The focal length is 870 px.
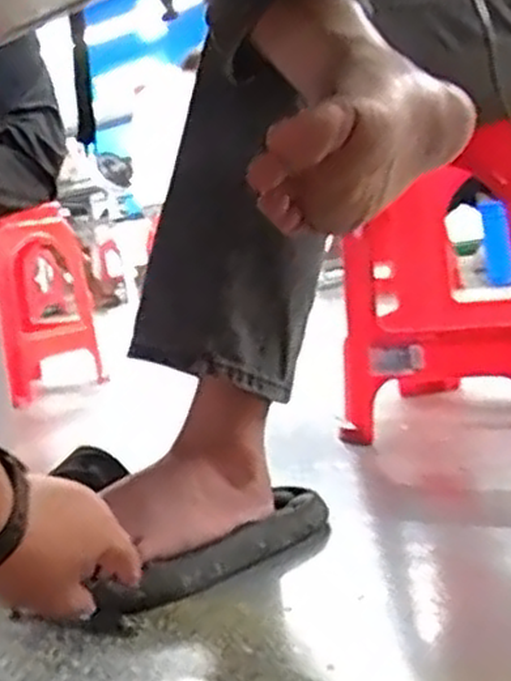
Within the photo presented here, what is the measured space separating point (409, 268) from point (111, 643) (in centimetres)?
92.8

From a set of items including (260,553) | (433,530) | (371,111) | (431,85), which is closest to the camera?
(371,111)

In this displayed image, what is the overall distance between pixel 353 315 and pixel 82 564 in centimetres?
69.9

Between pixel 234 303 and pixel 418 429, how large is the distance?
52.2cm

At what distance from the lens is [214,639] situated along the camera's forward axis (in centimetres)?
65.1

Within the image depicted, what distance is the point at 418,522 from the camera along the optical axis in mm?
985

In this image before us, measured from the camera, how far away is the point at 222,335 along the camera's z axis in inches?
30.52

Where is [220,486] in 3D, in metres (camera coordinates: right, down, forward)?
(-0.032, 0.128, 0.782)

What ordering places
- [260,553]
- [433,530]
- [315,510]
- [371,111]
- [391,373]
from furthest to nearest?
[391,373] > [433,530] > [315,510] > [260,553] > [371,111]

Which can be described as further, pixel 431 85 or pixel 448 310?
pixel 448 310

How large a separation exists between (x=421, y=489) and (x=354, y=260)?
36.4 centimetres

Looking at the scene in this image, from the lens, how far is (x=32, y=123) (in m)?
1.754

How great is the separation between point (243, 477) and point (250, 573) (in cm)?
8.7

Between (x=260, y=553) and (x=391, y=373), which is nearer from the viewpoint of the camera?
(x=260, y=553)

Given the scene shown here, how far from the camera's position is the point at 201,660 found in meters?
0.623

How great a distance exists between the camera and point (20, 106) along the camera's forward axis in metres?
1.766

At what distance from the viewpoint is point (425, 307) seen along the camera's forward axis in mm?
1385

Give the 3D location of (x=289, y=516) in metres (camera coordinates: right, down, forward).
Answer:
(0.030, 0.163, 0.837)

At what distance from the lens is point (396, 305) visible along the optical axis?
1409mm

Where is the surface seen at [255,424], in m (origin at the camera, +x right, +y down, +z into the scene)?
(-0.001, 0.079, 0.844)

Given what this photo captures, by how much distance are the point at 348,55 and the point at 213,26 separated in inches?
9.27

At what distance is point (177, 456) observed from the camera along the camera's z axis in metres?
0.794

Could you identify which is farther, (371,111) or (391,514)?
(391,514)
